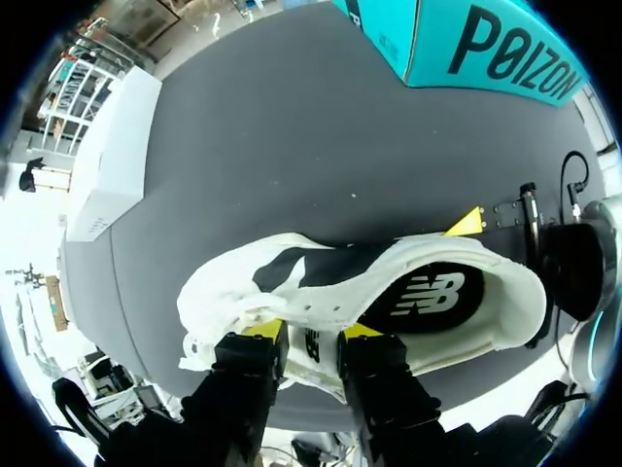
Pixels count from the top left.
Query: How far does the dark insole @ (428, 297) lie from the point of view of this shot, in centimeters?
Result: 13 centimeters
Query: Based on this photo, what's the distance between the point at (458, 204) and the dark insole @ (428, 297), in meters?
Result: 0.10 meters
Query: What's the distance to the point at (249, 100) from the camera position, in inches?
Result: 8 inches
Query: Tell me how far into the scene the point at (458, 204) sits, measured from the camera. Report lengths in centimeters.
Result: 16 centimeters
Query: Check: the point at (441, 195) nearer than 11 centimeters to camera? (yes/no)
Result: no
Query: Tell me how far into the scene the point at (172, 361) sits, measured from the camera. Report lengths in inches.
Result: 10 inches
